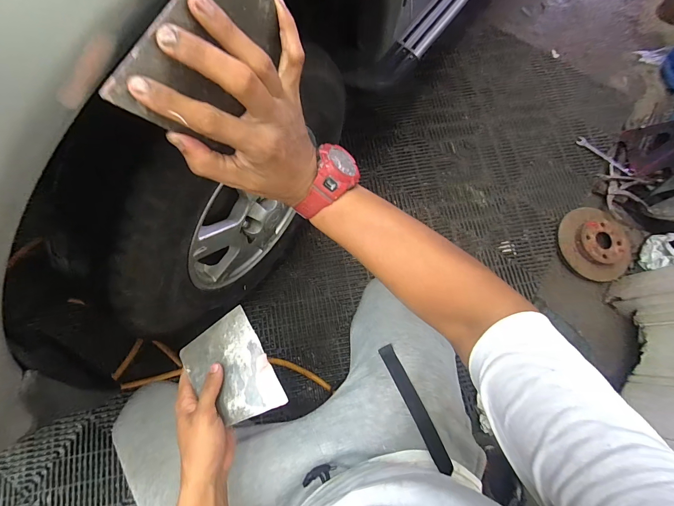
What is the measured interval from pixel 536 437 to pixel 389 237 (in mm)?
202

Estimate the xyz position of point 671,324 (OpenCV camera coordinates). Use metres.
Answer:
(0.793, 0.171, 0.777)

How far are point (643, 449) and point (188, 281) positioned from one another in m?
0.58

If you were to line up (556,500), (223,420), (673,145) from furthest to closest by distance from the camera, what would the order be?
(673,145) → (223,420) → (556,500)

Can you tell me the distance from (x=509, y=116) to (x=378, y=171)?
0.49 m

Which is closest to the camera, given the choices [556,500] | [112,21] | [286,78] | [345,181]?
[112,21]

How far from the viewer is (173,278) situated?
490 mm

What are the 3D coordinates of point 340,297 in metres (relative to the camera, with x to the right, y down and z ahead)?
(0.010, 0.126, 0.938)

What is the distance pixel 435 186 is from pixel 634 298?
60.9 cm

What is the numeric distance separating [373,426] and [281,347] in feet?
1.39

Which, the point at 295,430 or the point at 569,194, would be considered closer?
the point at 295,430

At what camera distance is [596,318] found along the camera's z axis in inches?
36.60

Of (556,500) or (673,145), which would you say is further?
(673,145)

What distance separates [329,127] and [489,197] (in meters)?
0.63

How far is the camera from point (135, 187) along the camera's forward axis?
1.220 feet

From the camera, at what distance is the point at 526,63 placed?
1.18 meters

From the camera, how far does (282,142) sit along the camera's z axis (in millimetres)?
270

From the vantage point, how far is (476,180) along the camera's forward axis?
3.450 feet

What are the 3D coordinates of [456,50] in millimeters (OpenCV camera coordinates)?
(428, -726, 1175)

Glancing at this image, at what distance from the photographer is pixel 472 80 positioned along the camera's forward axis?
1.14m

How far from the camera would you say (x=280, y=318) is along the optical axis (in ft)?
3.00

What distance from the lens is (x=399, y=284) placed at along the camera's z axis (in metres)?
0.34

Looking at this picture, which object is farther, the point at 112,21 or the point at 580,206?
the point at 580,206
